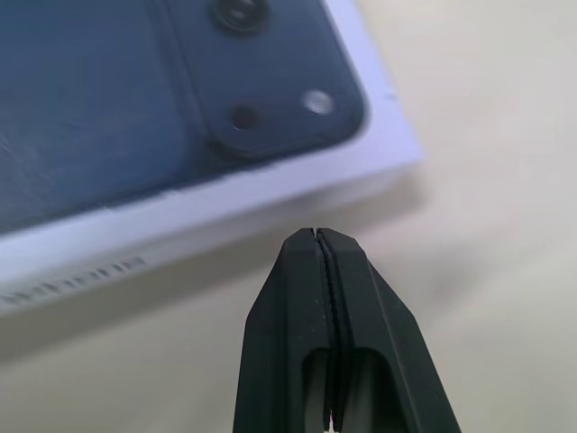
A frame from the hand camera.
Is the surface at 192,194 in excess of 7 in from the lens? Write 1 for yes and 0 for no.
0
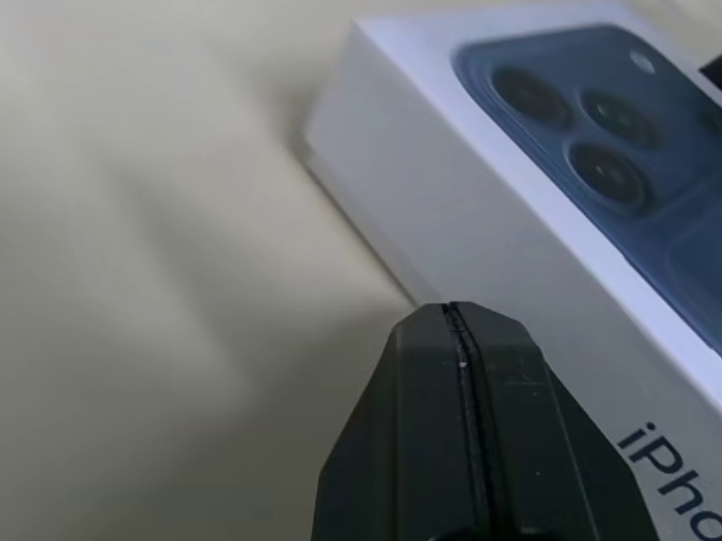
Is the surface at 78,243 in excess of 2 in from the lens? Write 1 for yes and 0 for no.
1
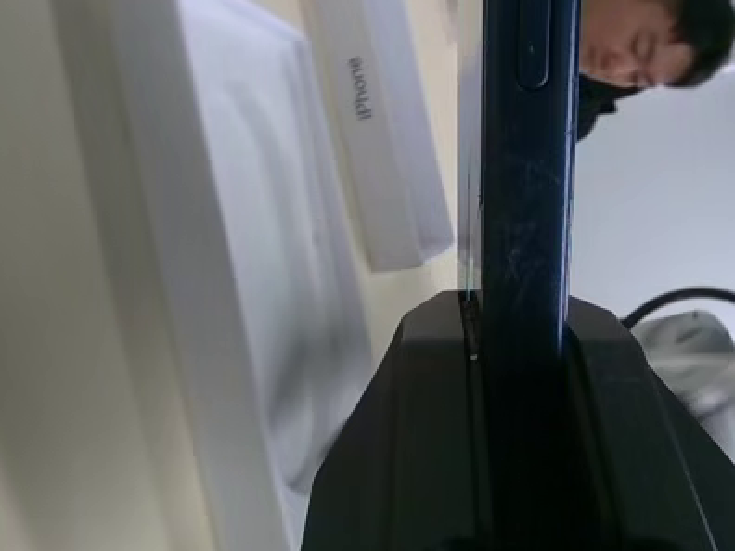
Is the surface at 132,407 in excess of 3 in from the lens? Write 1 for yes and 0 for no.
1
